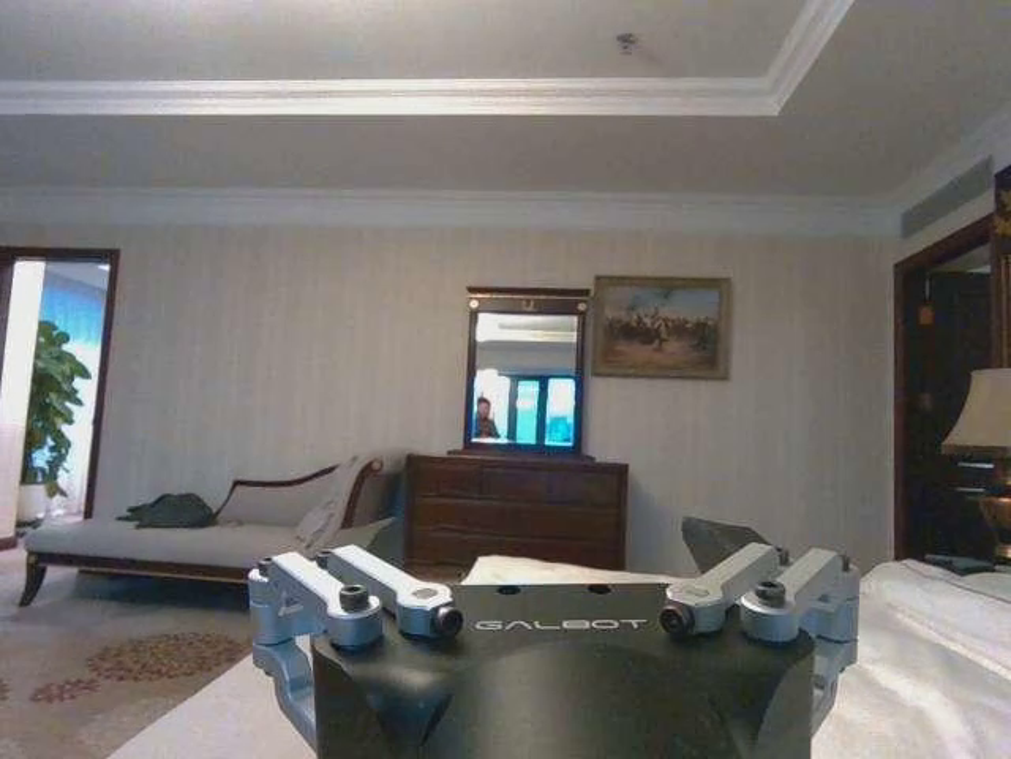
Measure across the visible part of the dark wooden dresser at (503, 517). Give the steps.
True size ≈ 110.3 cm
Edges: (406, 517), (624, 517)
Size in the image = 624 - 406 = 218 px
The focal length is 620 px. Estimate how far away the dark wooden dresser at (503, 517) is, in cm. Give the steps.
Depth = focal length × true size / size in the image = 620 × 110.3 / 218 = 313.7 cm
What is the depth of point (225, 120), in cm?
301.7
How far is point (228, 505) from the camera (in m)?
3.649
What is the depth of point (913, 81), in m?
2.467
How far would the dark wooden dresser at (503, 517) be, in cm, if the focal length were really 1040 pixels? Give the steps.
Depth = focal length × true size / size in the image = 1040 × 110.3 / 218 = 526.2 cm
